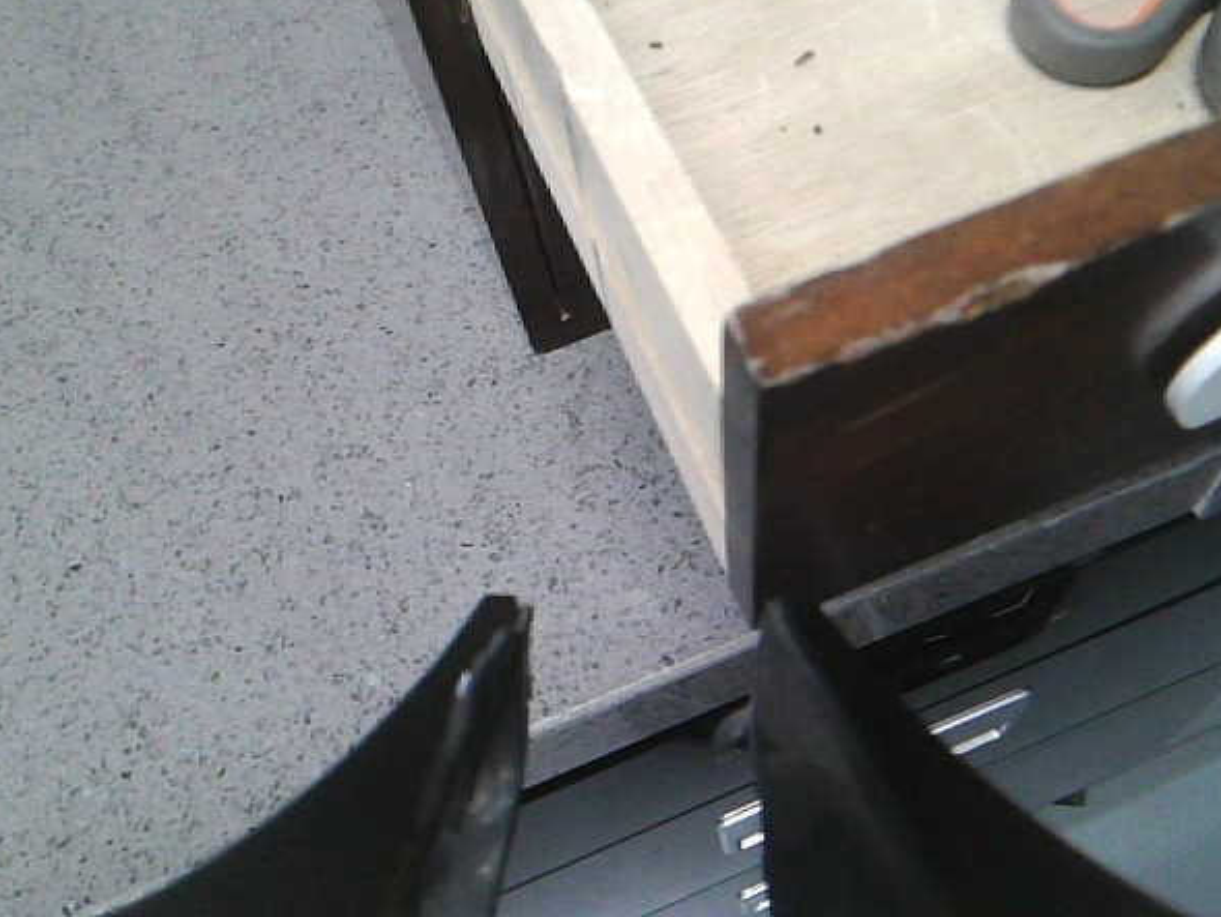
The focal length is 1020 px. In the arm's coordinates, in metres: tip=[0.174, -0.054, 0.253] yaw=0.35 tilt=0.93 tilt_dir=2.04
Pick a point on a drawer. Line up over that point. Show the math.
Drawer: at (911, 276)
Where the gripper would land: (720, 856)
Gap right in the image ≈ 0.030 m
Gap up in the image ≈ 0.024 m
Image right, in the arm's axes = (cos(yaw), sin(yaw)) = (cos(0.35), sin(0.35)) = (0.939, 0.343)
Image up, in the arm's axes = (-sin(yaw), cos(yaw)) = (-0.343, 0.939)
Move = gap right × image right + gap up × image up = 0.030 × (0.939, 0.343) + 0.024 × (-0.343, 0.939) = (0.020, 0.033) m
New position = tip + move = (0.174, -0.054) + (0.020, 0.033) = (0.194, -0.021) m
Distance to move = √(0.020² + 0.033²) = 0.039 m
Lined up before the move (within 0.02 m)? 0.039 ≥ 0.02, so no
